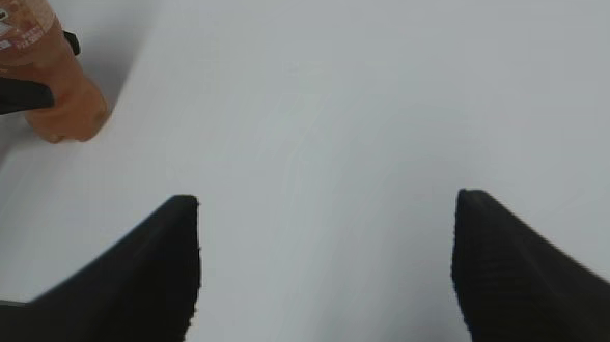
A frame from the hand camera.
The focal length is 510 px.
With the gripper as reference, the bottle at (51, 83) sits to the left.
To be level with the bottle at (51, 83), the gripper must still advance 28.9 centimetres.
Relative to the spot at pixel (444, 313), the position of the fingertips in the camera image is higher.
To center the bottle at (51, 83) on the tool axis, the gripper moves 21.4 centimetres left and 6.4 centimetres down.
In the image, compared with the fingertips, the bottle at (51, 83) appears higher.
